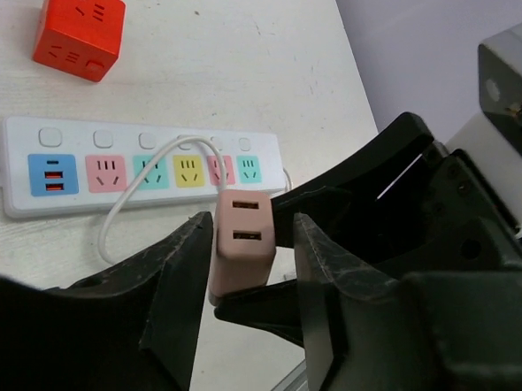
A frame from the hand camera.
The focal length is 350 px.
(1) As the picture shows it, must the red cube at (77, 26) be moved right or left so that it lines up with the unmoving gripper? Answer in JSON.
Solution: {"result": "right"}
(2) Say left or right: where is the white power strip relative to the gripper in the picture? Answer in JSON.
Solution: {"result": "left"}
(3) To land on the red cube at (77, 26), should the white power strip move up or down on screen? Answer in JSON.
Solution: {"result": "up"}
(4) Would the fingertips undershoot the white power strip if the gripper advanced 0.2 metres? Answer in JSON.
Solution: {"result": false}
